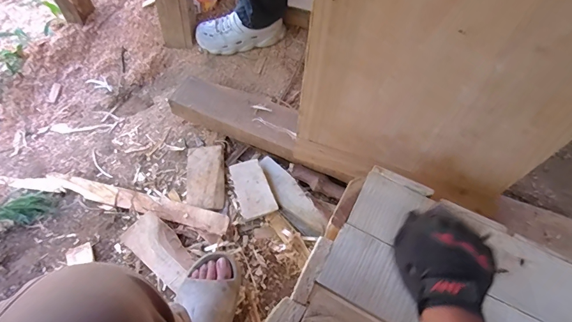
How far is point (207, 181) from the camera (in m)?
0.924
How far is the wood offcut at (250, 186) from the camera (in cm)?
91.8
